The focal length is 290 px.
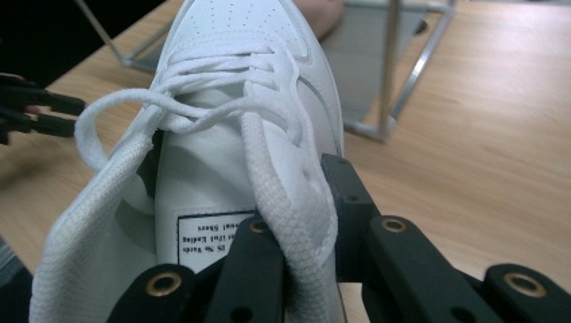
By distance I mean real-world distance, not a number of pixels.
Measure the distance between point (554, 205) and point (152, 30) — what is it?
0.674 m

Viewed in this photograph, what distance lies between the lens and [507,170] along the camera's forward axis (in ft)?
0.866

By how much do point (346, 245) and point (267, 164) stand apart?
0.100ft

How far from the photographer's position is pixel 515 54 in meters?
0.345

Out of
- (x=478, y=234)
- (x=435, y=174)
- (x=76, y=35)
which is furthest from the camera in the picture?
(x=76, y=35)

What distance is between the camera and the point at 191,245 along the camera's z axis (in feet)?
0.320

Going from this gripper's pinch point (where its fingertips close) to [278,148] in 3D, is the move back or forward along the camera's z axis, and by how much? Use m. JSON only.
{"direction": "back", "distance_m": 0.029}

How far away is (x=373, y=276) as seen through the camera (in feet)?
0.233

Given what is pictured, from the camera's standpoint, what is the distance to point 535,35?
13.99 inches

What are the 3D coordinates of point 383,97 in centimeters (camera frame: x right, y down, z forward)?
(9.0, -5.8, 26.8)

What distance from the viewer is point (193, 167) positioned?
0.366 feet

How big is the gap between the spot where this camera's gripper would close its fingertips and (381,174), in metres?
0.197

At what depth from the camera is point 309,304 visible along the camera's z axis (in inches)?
2.64

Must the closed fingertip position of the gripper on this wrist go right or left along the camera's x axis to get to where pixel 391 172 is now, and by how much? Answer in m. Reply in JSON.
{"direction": "right", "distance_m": 0.096}

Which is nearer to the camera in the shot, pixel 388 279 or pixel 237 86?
pixel 388 279

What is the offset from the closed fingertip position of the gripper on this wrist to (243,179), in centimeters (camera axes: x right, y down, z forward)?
(-2.4, 0.0, -0.7)

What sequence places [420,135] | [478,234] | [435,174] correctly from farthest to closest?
[420,135] > [435,174] > [478,234]

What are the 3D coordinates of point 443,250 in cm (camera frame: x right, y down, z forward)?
(12.9, 7.3, 23.6)

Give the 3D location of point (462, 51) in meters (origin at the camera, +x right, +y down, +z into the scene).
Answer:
(0.223, -0.138, 0.365)

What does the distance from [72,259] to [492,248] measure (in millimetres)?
272

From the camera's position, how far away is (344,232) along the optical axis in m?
0.079

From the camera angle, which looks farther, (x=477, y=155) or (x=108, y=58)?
(x=108, y=58)

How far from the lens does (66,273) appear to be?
6.8cm

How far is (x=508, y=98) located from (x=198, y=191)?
0.347 meters

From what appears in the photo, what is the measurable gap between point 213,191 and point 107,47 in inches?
25.01

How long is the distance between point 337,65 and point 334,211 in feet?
1.153

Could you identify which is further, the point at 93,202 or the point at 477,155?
the point at 477,155
